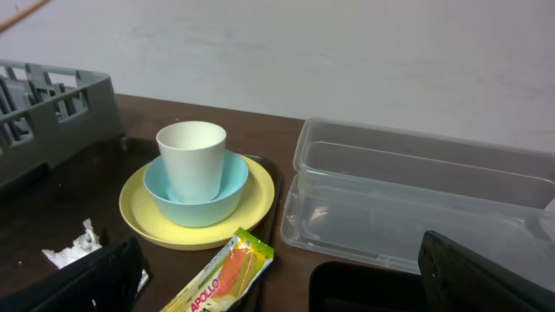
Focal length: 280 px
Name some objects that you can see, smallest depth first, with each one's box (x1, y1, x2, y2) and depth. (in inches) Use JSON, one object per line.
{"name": "black tray", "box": [309, 262, 428, 312], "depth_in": 9.9}
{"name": "yellow snack wrapper", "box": [161, 228, 274, 312], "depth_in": 10.0}
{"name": "clear plastic container", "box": [281, 119, 555, 290], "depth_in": 10.2}
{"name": "crumpled white wrapper", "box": [42, 218, 149, 293], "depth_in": 10.6}
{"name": "white cup", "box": [156, 121, 226, 204], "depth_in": 11.4}
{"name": "black tray", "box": [0, 138, 283, 311], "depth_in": 12.7}
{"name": "yellow plate", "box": [120, 156, 275, 250], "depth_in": 12.9}
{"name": "light blue bowl", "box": [143, 151, 249, 227], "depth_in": 13.9}
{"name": "gray plastic basket", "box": [0, 60, 123, 189], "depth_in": 14.0}

